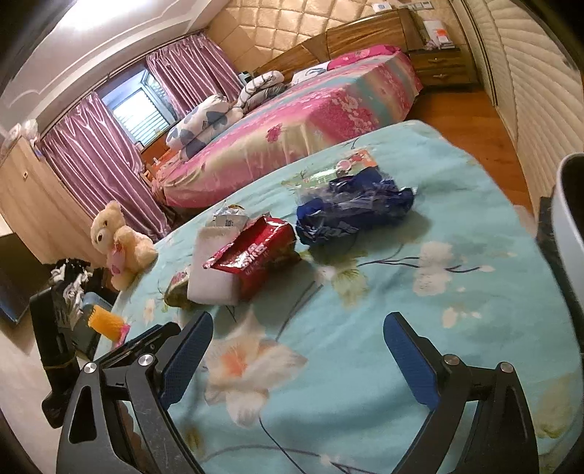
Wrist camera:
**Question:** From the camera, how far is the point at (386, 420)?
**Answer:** around 8.3 cm

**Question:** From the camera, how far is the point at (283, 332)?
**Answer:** around 15.2 cm

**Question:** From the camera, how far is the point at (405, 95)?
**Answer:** around 96.8 cm

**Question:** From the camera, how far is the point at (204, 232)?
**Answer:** around 19.7 cm

